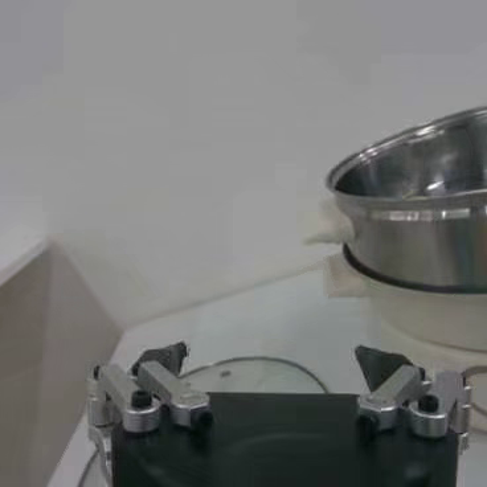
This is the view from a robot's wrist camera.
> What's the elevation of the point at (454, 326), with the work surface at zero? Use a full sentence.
Relative to the work surface, the height of the point at (454, 326) is 5 inches.
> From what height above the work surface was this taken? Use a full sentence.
The camera is 14 inches above the work surface.
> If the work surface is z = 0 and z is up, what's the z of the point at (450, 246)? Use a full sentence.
Relative to the work surface, the height of the point at (450, 246) is 8 inches.
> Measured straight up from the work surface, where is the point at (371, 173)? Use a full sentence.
The point at (371, 173) is 8 inches above the work surface.
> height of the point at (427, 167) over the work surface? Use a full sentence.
The point at (427, 167) is 7 inches above the work surface.
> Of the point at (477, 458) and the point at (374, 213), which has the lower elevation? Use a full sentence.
Of the point at (477, 458) and the point at (374, 213), the point at (477, 458) is lower.
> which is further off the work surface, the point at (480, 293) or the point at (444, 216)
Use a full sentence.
The one that's higher is the point at (444, 216).
